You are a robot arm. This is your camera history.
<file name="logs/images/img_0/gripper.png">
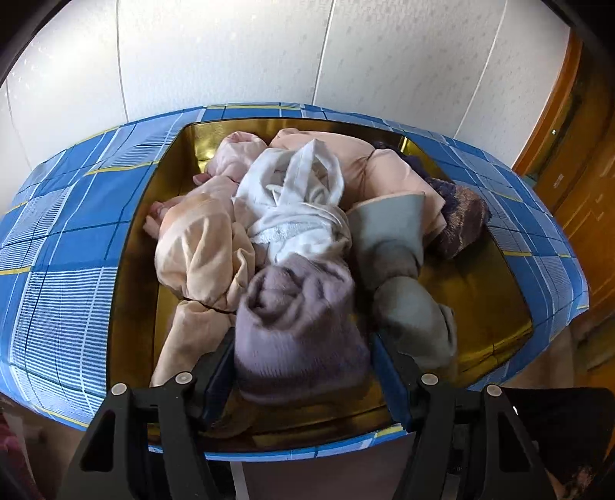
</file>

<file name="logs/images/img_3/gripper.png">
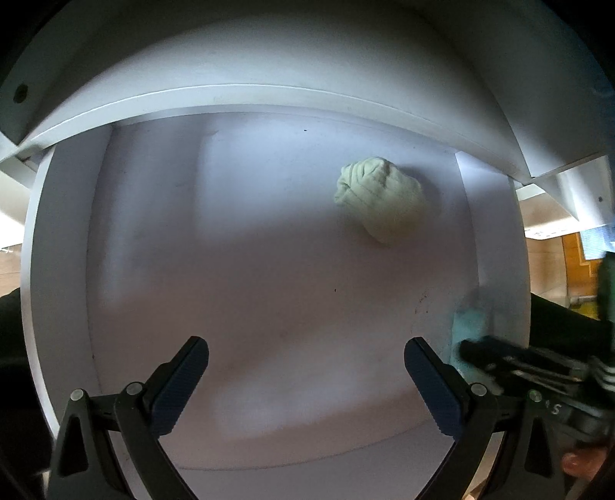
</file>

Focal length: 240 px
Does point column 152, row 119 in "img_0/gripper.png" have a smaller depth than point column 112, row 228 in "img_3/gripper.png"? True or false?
False

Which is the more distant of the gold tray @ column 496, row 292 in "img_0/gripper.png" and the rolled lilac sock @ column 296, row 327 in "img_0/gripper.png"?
The gold tray

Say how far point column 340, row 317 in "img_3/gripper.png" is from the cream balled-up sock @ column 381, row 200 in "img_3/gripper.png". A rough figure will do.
0.10 metres

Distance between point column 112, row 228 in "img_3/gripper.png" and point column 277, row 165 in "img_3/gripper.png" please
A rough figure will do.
0.16 metres

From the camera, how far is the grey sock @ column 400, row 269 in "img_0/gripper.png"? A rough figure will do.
0.14 metres

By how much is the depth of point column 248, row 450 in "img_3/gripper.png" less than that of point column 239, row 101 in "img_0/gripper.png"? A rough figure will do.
0.23 metres

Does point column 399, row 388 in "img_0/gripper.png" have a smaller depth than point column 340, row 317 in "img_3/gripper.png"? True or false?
True

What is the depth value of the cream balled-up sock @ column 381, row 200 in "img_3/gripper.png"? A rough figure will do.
0.18 metres

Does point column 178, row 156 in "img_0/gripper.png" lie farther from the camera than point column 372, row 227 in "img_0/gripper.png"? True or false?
True

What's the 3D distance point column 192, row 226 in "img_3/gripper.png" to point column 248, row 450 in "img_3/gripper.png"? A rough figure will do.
0.20 metres

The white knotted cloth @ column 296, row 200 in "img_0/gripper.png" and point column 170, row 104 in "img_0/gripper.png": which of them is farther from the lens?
Point column 170, row 104 in "img_0/gripper.png"

